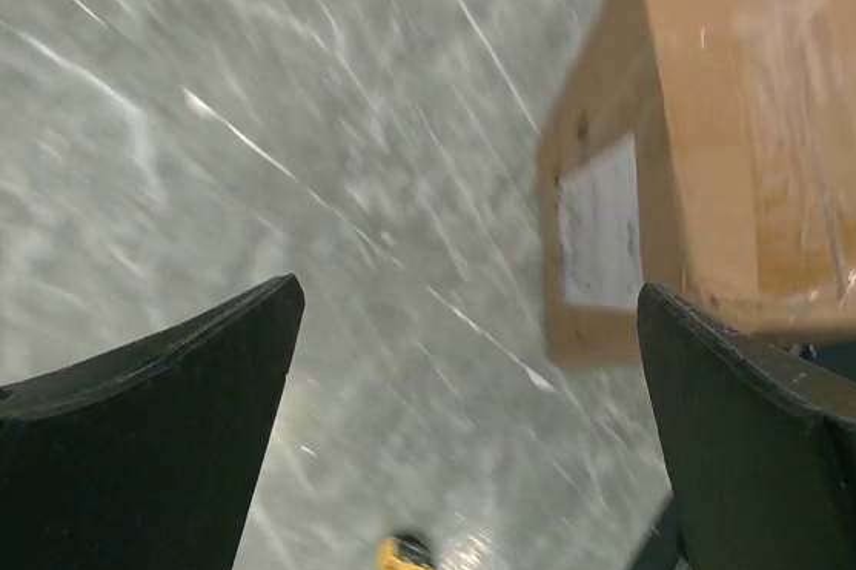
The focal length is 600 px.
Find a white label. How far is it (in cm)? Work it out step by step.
Position in the image: (600, 192)
Endpoints: (596, 157), (604, 306)
Span in the image = √((604 - 596)² + (306 - 157)²) = 149 px
Physical span ≈ 7.3 cm
Depth = focal length × physical span / span in the image = 600 × 7.3 / 149 = 29.4 cm
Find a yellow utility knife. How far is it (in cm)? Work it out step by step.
Position in the image: (404, 553)
Endpoints: (380, 561), (432, 561)
Span in the image = 432 - 380 = 52 px
Physical span ≈ 3.1 cm
Depth = focal length × physical span / span in the image = 600 × 3.1 / 52 = 35.8 cm
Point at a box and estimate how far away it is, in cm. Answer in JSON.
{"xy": [729, 162], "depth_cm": 21.7}
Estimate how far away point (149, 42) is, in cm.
42.1
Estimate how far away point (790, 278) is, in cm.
20.8
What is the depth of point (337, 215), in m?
0.41
